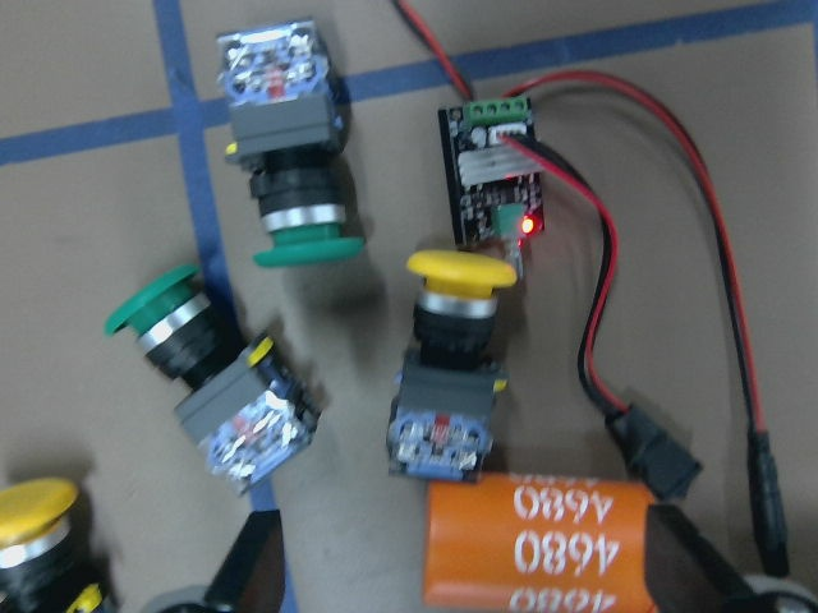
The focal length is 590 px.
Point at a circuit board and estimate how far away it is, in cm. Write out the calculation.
Location: (490, 175)
Endpoints: (447, 177), (537, 166)
Apparent size = √((537 − 447)² + (177 − 166)²) = 91 px
Real size ≈ 3.3 cm
Distance = focal length × real size / apparent size = 590 × 3.3 / 91 = 21.4 cm
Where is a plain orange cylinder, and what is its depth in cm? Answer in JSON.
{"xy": [515, 542], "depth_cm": 19.7}
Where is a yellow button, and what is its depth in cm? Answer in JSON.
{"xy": [32, 505], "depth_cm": 21.7}
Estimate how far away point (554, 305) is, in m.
0.231
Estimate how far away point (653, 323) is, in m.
0.232
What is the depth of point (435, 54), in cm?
21.9
